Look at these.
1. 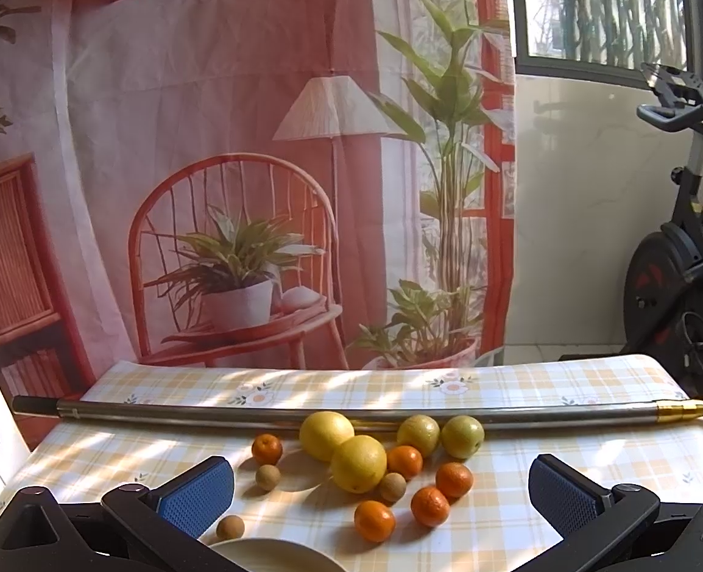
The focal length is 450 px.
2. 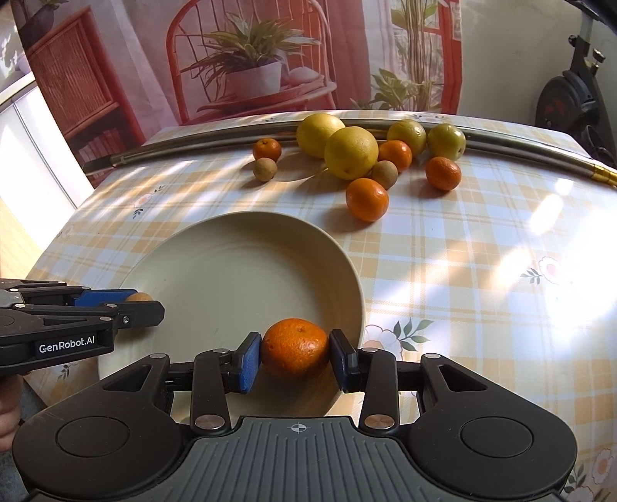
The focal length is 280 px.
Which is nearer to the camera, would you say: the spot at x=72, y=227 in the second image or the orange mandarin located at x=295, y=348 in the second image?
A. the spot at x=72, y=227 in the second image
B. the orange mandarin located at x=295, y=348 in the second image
B.
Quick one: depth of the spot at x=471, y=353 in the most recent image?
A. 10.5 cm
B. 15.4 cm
B.
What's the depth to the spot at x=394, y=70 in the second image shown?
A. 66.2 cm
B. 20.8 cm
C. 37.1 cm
A.
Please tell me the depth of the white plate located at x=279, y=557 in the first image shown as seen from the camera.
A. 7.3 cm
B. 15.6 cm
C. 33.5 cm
C.
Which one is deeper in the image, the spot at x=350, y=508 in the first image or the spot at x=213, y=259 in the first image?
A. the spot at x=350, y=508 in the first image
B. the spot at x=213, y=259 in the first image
B.
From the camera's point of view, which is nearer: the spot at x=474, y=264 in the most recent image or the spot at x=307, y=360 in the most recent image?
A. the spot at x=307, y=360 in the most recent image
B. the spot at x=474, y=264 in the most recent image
A.
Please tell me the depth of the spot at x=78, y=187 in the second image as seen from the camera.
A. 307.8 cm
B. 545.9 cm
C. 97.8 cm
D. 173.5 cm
C.
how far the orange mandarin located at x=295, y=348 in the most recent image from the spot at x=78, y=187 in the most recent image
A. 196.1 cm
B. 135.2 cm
B.
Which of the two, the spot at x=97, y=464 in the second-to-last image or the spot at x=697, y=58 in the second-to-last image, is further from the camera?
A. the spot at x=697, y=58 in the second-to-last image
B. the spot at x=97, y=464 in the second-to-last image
A.
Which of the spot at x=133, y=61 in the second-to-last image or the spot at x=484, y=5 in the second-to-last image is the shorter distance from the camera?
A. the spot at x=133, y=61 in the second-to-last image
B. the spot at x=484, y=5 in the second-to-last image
A.
